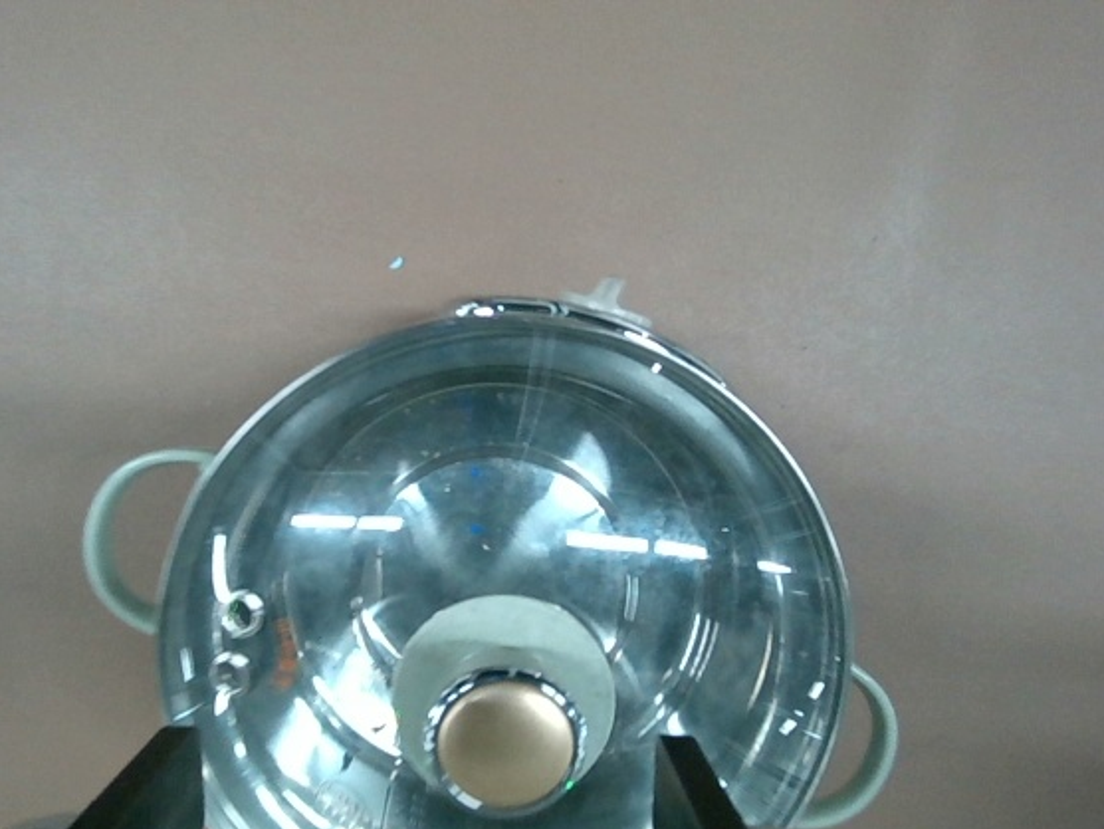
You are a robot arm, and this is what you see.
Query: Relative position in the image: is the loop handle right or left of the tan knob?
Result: Left.
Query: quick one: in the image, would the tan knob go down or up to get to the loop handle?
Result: Up.
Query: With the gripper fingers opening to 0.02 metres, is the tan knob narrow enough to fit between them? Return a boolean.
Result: False
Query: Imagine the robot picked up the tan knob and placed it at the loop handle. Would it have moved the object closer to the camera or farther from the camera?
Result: Farther.
